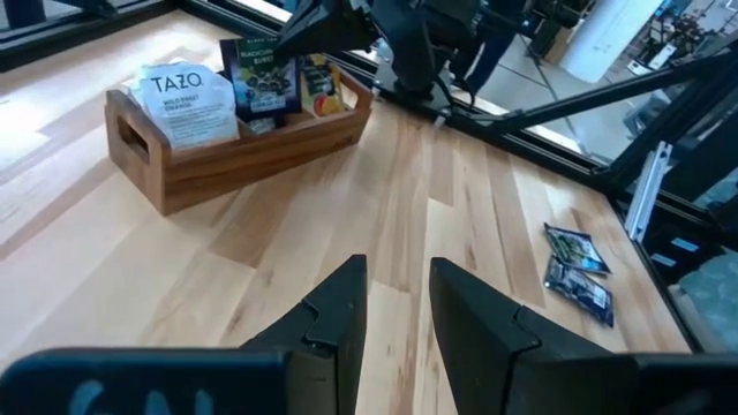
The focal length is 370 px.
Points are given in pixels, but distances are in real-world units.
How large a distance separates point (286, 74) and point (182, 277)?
0.192 meters

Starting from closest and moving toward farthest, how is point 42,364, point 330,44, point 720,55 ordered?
point 42,364 < point 330,44 < point 720,55

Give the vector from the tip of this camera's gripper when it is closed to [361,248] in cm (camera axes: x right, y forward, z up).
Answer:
(-1.9, 22.3, -1.4)

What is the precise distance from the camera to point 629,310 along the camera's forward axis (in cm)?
40.7

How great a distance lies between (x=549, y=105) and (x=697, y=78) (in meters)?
0.186

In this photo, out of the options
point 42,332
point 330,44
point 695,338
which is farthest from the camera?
point 695,338

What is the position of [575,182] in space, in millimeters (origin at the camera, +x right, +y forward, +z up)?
(337, 612, 46)

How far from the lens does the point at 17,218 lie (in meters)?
0.240

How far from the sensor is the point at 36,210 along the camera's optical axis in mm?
249

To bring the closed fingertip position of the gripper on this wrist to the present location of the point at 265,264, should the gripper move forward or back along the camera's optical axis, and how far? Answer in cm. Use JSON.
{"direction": "forward", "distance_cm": 17.4}

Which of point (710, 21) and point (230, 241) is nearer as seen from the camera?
point (230, 241)

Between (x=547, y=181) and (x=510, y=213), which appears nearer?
(x=510, y=213)

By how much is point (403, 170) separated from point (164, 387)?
42.3cm

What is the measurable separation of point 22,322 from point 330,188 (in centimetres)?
24.4

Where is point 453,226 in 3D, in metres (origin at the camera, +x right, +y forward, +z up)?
(0.089, 0.404, -0.017)

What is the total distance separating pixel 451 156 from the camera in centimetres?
51.8

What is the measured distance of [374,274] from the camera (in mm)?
316

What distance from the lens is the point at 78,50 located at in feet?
1.277

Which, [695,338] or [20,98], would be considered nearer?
[20,98]

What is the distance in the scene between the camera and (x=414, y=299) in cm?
31.2

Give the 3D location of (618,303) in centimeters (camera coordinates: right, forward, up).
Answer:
(27.3, 40.9, -10.3)

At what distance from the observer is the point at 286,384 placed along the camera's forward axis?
0.035 meters

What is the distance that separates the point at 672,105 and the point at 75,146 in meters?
0.726

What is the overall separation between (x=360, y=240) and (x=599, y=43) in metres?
4.526

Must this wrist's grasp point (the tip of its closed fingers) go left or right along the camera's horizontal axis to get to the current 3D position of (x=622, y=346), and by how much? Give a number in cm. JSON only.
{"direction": "right", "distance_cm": 23.5}

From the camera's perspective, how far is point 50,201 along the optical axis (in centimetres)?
25.7

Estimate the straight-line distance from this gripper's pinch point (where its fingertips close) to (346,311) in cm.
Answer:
4.2
